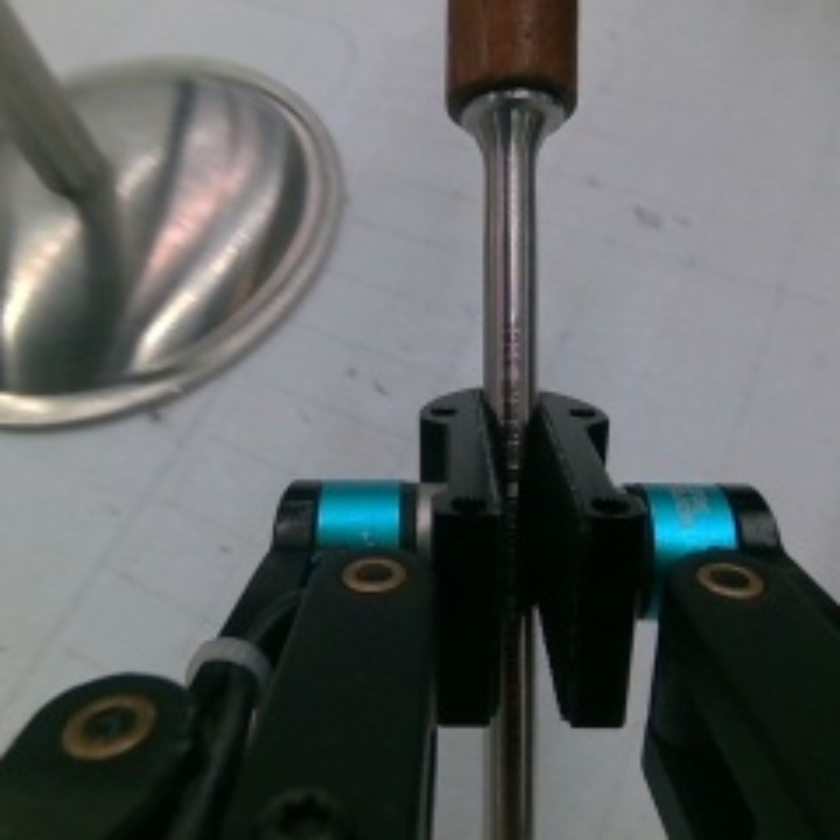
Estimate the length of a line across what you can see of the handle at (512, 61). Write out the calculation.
Real size ~ 1.9 cm
Opposite edges: (449, 61), (575, 61)
Size in pixels = 575 - 449 = 126 px
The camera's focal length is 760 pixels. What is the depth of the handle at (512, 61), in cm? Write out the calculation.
Depth = focal length * real size / size in pixels = 760 * 1.9 / 126 = 11.5 cm
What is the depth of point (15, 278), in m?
0.21
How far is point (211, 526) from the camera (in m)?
0.18
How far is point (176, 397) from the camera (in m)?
0.20
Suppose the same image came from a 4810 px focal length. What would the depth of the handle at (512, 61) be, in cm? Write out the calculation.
Depth = focal length * real size / size in pixels = 4810 * 1.9 / 126 = 72.5 cm
